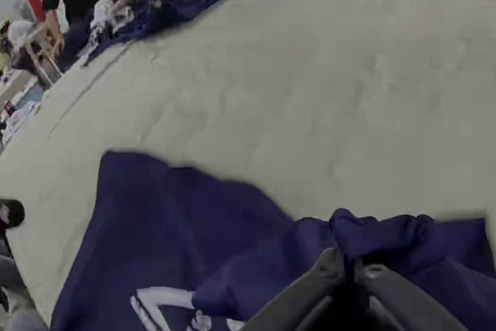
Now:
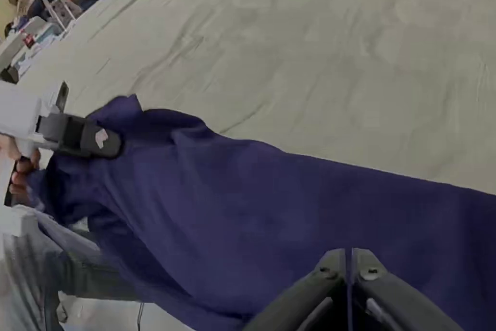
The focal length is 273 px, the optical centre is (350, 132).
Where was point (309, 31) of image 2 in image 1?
[259, 146]
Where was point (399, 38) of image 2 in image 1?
[366, 152]
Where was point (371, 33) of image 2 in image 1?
[333, 147]
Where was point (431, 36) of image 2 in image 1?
[407, 143]
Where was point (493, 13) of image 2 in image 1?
[485, 87]
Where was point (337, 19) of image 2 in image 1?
[293, 124]
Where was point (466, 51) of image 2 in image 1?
[453, 162]
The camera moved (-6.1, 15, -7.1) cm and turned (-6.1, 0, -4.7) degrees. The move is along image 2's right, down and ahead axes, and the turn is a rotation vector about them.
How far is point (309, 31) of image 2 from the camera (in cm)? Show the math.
Match in image 1: (259, 146)
Lens distortion: too large to triangulate
Estimated depth ≈ 46.6 cm
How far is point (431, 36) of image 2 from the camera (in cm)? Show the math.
Match in image 1: (407, 143)
Lens distortion: too large to triangulate
Estimated depth ≈ 44.9 cm
